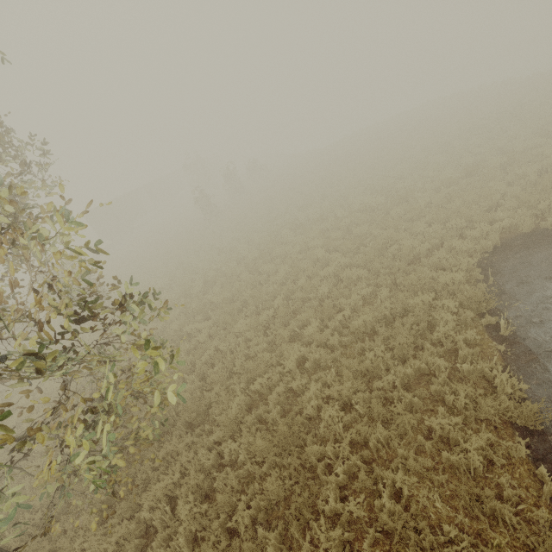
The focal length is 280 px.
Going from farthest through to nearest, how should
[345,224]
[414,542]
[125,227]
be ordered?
[125,227]
[345,224]
[414,542]

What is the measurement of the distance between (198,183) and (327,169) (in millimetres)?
21466

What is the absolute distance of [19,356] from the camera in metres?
3.42

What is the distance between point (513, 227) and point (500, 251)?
4.47ft

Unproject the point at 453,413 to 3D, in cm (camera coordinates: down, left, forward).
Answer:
(261, -336, 523)

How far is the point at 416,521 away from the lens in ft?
13.2

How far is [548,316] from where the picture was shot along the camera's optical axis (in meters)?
6.21

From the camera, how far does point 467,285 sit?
24.8 feet

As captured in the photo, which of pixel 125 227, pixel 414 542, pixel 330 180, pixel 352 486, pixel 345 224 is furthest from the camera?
pixel 125 227

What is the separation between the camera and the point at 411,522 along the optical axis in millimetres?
3820

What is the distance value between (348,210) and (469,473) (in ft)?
40.7

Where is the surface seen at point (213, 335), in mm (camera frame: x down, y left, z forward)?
(2142, 2267, 10008)

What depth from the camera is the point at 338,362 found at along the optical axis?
23.4 feet

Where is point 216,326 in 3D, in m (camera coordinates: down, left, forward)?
(2.03, 2.37, 11.08)

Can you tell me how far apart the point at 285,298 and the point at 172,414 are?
17.1 ft

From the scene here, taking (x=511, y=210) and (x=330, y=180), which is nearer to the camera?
(x=511, y=210)

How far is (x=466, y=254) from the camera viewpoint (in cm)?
863

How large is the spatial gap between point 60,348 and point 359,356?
15.8 metres

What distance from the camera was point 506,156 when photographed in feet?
40.9

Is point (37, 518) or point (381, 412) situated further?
point (37, 518)

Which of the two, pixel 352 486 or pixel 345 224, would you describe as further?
pixel 345 224
